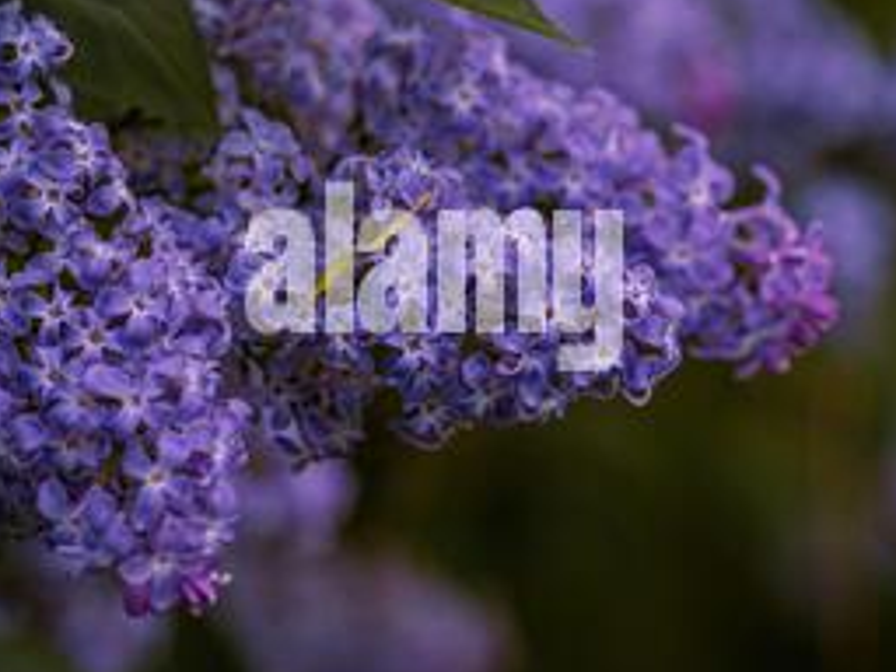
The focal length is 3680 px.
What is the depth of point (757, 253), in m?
0.654
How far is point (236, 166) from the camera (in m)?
0.628
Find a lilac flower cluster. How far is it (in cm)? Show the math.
Position in the image: (470, 155)
Opposite edges: (141, 148), (813, 337)
Size in the image = sqrt((813 - 141)^2 + (337 - 148)^2) = 698 px
Actual size ≈ 12.3 cm
Distance from the camera = focal length * actual size / size in the image = 3680 * 12.3 / 698 = 64.8 cm
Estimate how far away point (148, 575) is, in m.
0.587
